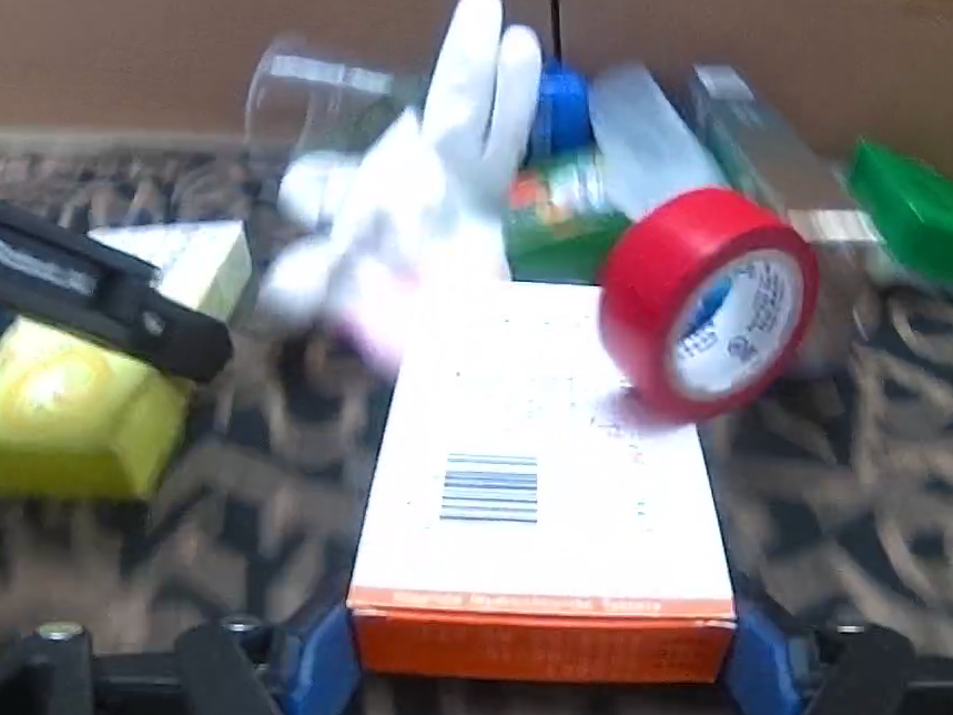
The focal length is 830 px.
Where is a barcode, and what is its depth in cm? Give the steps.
Position in the image: (492, 490)
Edge pixels: (442, 486), (535, 489)
Size in pixels = sqrt((535 - 442)^2 + (489 - 486)^2) = 93 px
Physical size ≈ 1.6 cm
Depth = focal length * physical size / size in pixels = 830 * 1.6 / 93 = 14.3 cm
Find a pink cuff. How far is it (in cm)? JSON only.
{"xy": [426, 189], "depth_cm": 27.5}
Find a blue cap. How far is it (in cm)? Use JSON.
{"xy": [565, 100], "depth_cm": 29.7}
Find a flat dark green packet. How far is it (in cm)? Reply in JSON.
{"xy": [942, 217], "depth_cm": 25.1}
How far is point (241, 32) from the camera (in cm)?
38.0
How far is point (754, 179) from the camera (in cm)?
20.7
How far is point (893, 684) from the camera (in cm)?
7.8
